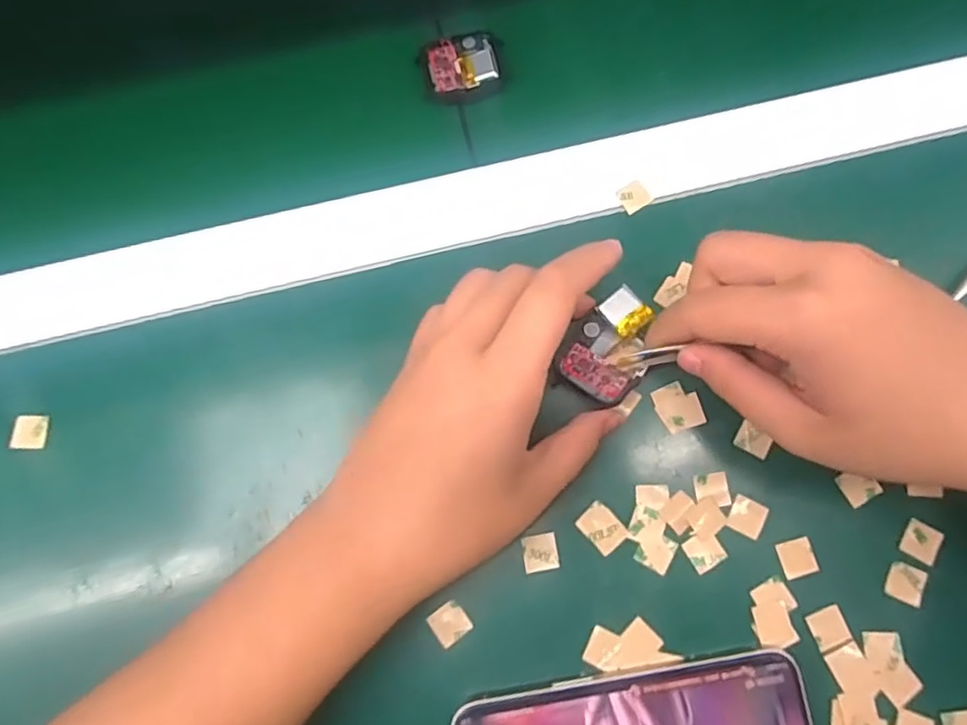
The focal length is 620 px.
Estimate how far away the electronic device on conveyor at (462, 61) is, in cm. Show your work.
Edge pixels: (425, 73), (498, 56)
Real span ≈ 4.0 cm
Span in the image = √((498 - 425)² + (73 - 56)²) = 75 px
Depth = focal length × real span / span in the image = 620 × 4.0 / 75 = 33.1 cm
